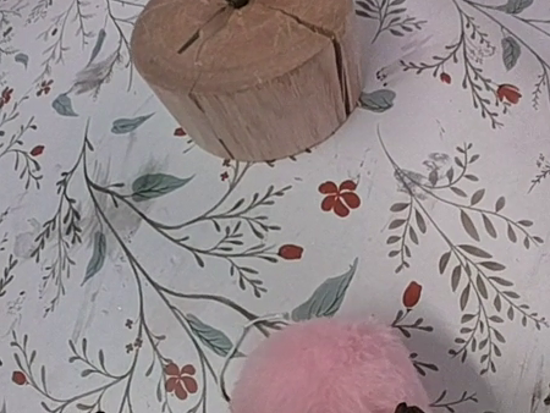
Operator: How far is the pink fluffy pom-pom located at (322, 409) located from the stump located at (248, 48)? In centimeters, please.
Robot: 11.9 cm
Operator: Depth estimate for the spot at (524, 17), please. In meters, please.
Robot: 0.178 m
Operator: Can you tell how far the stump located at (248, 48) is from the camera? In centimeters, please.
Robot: 14.1 cm
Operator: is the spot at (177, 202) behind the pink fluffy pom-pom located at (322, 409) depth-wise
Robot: yes
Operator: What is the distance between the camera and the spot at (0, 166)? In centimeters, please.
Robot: 22.7 cm
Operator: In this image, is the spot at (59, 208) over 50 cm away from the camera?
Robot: no
